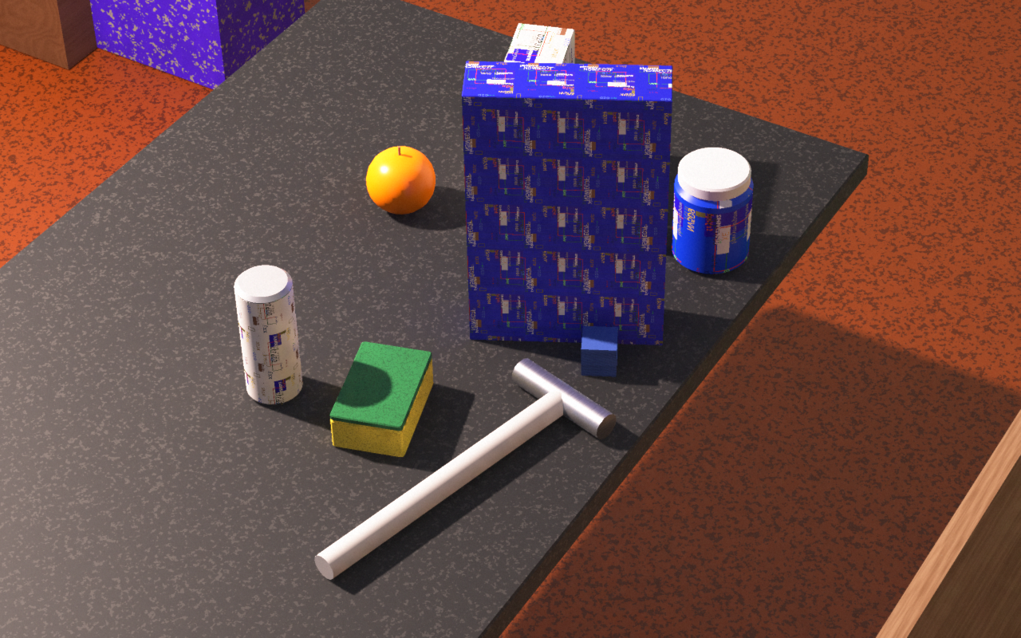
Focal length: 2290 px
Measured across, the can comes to 0.05 m.
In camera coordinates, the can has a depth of 2.09 m.
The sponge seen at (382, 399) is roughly 0.08 m across.
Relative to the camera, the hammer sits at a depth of 2.06 m.
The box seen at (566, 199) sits 2.10 m from the camera.
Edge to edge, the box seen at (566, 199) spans 0.19 m.
